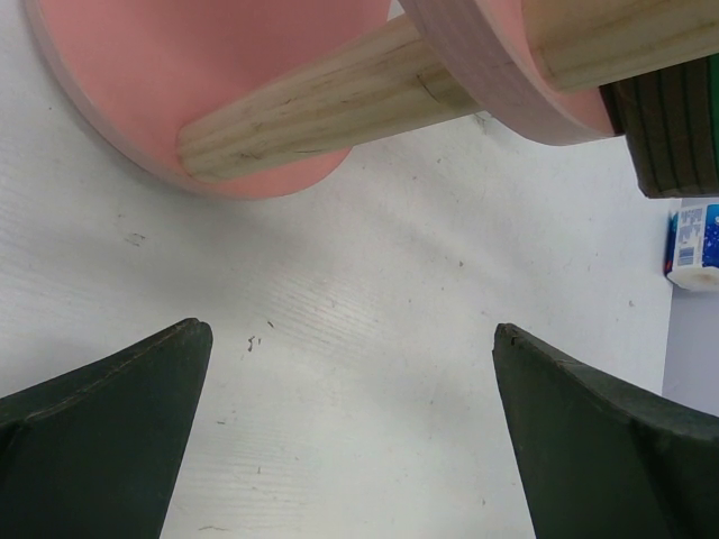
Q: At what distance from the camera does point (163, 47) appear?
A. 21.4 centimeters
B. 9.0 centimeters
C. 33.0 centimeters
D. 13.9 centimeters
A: A
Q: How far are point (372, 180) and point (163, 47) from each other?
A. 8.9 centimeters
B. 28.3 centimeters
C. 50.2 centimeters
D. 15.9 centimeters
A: D
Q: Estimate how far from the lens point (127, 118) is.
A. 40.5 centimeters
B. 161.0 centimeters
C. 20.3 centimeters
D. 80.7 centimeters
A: C
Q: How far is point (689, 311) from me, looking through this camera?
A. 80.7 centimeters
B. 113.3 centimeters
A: A
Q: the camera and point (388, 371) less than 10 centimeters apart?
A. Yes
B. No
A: B
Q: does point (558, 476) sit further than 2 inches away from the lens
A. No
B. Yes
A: B
